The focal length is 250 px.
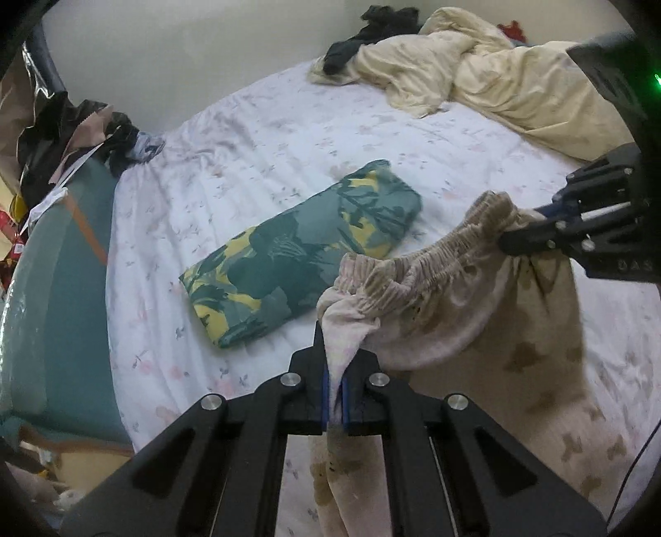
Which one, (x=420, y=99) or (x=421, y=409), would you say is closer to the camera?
(x=421, y=409)

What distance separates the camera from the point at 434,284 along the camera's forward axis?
0.457ft

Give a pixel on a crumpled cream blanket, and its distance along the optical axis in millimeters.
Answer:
[496, 82], 413 millimeters

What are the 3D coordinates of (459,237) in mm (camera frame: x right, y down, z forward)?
(81, -18, 146)

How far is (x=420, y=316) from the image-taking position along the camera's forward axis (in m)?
0.140

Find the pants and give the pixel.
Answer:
[475, 323]

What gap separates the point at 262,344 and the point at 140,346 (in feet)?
0.622

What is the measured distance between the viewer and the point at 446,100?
529 mm

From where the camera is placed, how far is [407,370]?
0.140 meters

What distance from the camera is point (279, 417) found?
6.1 centimetres

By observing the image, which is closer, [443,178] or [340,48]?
[443,178]

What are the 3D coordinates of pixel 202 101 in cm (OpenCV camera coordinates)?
(-59.3, -75.7, 88.1)

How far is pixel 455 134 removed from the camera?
45.0 centimetres

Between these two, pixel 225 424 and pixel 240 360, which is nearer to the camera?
pixel 225 424

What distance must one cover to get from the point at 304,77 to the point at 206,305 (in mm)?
988

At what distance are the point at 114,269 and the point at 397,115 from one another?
0.711m

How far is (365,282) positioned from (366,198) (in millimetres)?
212

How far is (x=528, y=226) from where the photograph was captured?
0.411ft

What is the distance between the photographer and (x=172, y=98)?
782 millimetres

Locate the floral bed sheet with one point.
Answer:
[248, 145]
